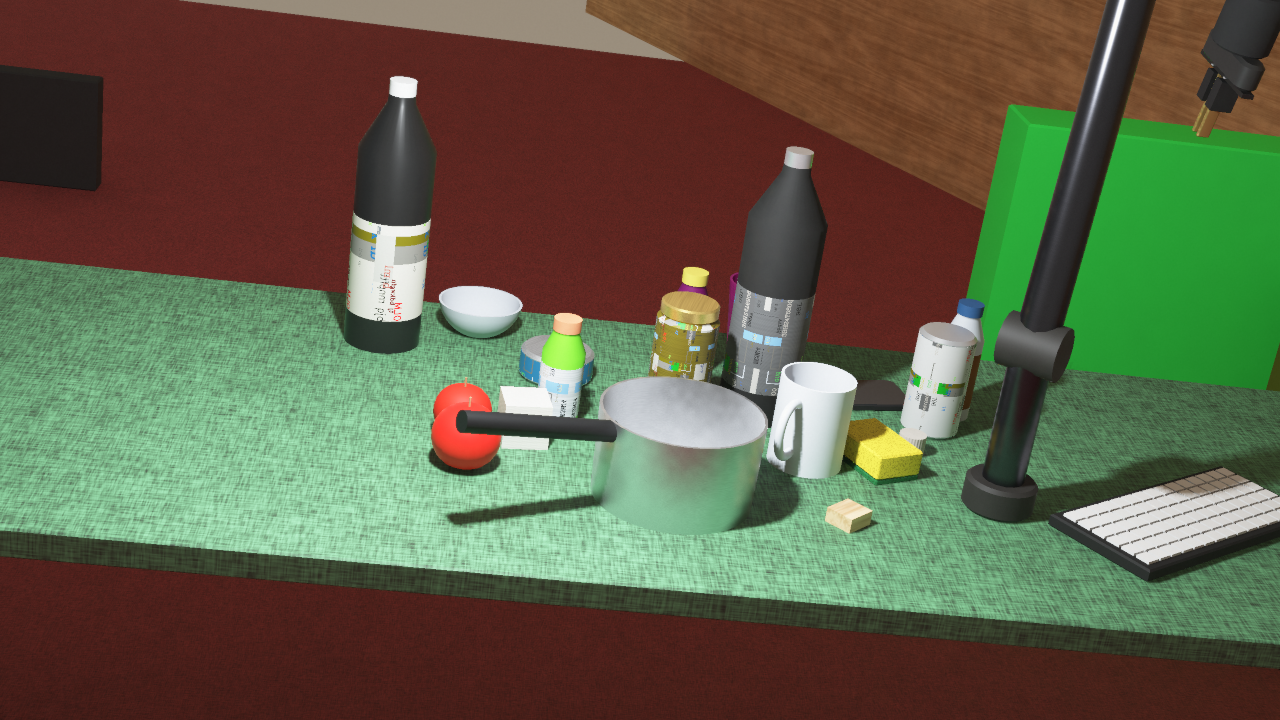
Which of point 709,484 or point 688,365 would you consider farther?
point 688,365

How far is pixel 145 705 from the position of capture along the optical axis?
2.426m

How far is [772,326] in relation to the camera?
6.395 feet

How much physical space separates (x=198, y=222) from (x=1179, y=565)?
9.664 feet

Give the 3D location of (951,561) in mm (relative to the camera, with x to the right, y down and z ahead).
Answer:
(308, 199, 1760)

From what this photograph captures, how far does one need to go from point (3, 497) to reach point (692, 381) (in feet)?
2.240

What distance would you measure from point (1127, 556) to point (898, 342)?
2.337 metres

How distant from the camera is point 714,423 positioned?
1.857 m

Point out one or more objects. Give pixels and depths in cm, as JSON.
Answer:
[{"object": "bottle", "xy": [563, 365], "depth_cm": 188.2}, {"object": "pot", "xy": [652, 467], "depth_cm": 171.0}]

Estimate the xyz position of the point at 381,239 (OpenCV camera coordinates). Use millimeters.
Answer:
(-290, -135, 1991)

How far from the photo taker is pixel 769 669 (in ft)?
8.951

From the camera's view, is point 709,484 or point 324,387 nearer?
point 709,484

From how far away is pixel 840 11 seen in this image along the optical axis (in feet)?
18.714

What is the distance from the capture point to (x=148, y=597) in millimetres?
2677

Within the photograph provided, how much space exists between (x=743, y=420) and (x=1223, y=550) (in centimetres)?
51.8

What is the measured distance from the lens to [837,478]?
190.1 centimetres

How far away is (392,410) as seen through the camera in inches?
75.09

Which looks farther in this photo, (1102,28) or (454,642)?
(454,642)
